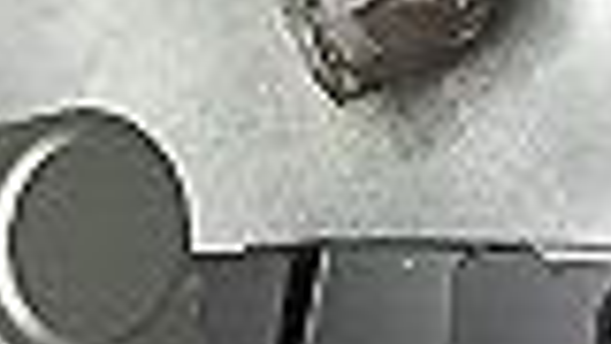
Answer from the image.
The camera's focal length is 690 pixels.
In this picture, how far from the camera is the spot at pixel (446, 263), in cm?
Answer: Approx. 66.6 cm.
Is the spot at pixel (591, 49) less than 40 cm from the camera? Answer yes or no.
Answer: No.
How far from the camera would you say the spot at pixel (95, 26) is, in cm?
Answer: Approx. 152.6 cm.
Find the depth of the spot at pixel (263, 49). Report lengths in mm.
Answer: Approx. 1183 mm.
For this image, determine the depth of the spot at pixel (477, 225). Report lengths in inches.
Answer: Approx. 34.8 in.
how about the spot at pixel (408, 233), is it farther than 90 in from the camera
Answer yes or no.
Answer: No.
